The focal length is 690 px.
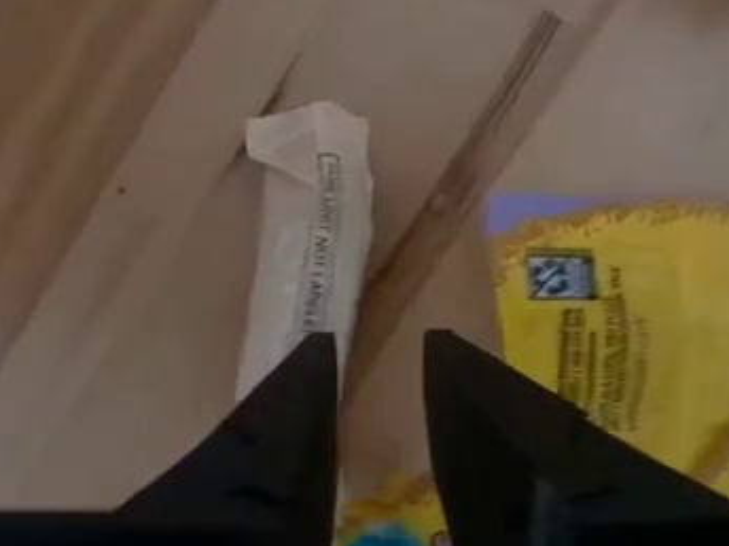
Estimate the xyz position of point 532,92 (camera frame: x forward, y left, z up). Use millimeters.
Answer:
(139, -34, 36)

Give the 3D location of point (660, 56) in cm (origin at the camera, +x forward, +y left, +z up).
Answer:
(13.8, -5.8, 4.3)

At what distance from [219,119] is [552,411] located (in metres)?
0.096

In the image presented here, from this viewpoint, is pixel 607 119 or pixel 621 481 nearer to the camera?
pixel 621 481

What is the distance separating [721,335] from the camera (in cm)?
13.1

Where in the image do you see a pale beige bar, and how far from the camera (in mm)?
(301, 221), 141 mm

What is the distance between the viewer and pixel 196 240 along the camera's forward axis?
0.475ft

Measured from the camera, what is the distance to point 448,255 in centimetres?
14.2

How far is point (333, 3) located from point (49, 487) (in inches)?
4.83

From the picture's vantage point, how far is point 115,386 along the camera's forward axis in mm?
147

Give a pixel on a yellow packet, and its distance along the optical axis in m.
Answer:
(685, 346), 0.130 m

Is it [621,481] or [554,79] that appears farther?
[554,79]

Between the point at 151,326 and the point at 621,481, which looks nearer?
the point at 621,481

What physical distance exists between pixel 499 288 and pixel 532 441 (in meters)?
0.060

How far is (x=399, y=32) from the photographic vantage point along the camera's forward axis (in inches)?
5.52

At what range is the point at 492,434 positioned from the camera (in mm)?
77

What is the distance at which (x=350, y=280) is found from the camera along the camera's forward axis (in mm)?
143

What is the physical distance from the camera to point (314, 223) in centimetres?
14.1
